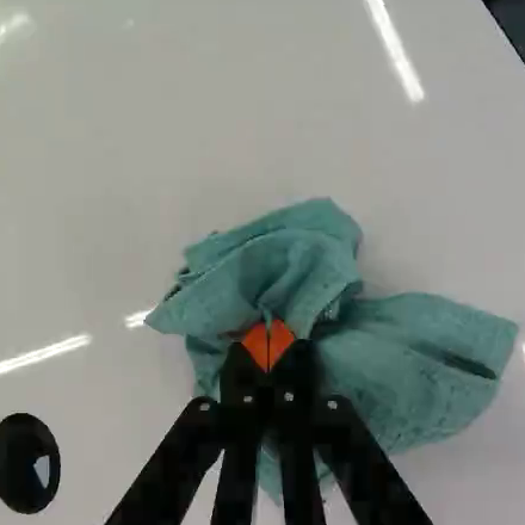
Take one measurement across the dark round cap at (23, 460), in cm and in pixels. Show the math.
Physical size ≈ 8.7 cm
Edge pixels: (23, 413), (23, 513)
Apparent size = 513 - 413 = 100 px
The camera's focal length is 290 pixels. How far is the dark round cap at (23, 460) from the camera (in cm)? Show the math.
Depth = focal length · physical size / apparent size = 290 · 8.7 / 100 = 25.2 cm
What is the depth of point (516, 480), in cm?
17.2
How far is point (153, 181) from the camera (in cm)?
24.7
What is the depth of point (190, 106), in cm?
24.8
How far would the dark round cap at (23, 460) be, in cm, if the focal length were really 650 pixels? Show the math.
Depth = focal length · physical size / apparent size = 650 · 8.7 / 100 = 56.5 cm
